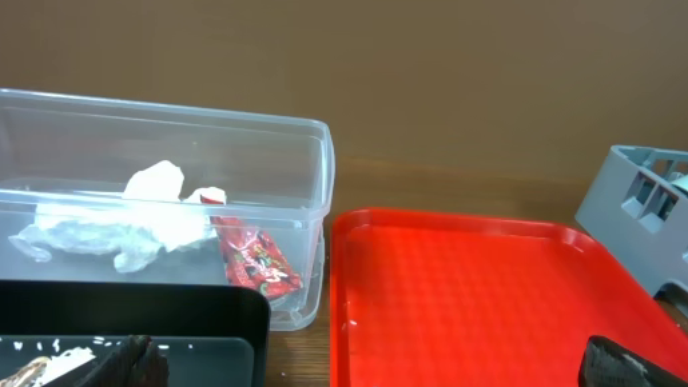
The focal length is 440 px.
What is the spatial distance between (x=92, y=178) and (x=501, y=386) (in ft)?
1.410

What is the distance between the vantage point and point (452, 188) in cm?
57.9

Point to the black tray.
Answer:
[106,344]

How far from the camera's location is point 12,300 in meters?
0.289

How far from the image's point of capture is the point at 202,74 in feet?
1.861

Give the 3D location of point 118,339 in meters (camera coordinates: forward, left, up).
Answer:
(0.302, 0.153, -0.100)

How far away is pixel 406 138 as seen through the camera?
62.1 centimetres

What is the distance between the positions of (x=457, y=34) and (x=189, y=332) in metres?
0.471

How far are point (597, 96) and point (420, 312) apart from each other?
0.463 metres

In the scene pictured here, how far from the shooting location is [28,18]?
0.527m

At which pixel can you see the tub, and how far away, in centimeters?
(146,204), 27.1 centimeters

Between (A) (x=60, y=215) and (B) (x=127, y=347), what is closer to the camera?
(B) (x=127, y=347)

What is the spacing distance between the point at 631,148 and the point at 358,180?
340mm

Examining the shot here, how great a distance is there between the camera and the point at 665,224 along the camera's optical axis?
40.2 cm

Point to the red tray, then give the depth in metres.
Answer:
[480,324], 0.351 metres

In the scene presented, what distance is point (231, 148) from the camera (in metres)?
0.445

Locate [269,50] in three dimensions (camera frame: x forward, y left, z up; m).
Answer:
(0.557, 0.093, 0.180)

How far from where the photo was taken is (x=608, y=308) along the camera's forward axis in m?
0.383

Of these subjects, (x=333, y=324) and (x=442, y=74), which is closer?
(x=333, y=324)

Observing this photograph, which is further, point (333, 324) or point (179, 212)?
point (333, 324)
